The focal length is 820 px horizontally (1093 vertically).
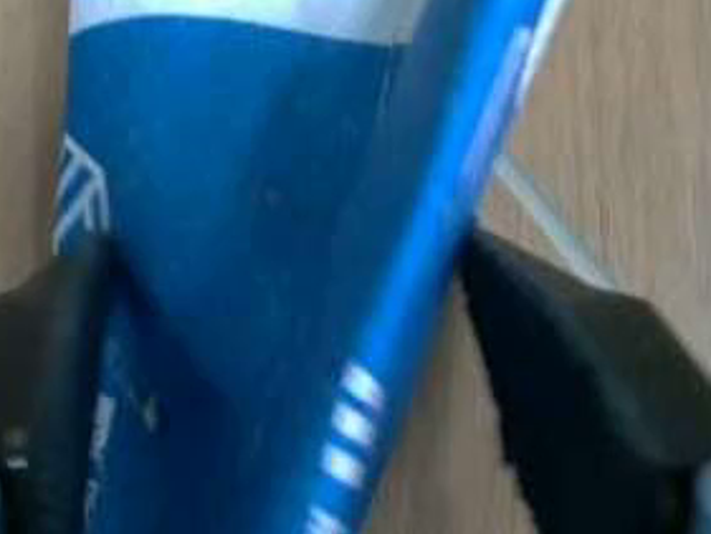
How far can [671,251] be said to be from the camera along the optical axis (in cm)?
16.3

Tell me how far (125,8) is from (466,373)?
3.15 inches

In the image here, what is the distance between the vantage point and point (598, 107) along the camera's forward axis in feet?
0.547

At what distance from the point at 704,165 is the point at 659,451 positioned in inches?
3.30

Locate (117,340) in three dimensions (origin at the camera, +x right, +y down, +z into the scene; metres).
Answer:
(-0.041, 0.009, 0.134)

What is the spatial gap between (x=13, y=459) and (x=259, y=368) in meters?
0.056

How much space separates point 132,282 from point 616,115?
9.5 cm

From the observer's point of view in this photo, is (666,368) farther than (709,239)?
No

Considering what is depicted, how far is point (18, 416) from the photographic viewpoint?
0.087 meters

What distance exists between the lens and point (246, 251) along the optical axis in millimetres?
138

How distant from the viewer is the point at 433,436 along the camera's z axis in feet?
0.509

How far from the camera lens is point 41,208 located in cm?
15.9

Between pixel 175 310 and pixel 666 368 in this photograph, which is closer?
pixel 666 368

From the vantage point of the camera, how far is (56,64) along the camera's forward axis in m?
0.164

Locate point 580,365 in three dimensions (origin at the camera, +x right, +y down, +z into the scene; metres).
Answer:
(0.026, 0.009, 0.105)

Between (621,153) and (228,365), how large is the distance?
0.082 m

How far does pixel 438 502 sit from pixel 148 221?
6.5 cm

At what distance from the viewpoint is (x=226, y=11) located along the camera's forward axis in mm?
145

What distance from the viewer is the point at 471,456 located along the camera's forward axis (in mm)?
155

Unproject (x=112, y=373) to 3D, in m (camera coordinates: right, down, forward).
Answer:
(-0.041, 0.013, 0.133)
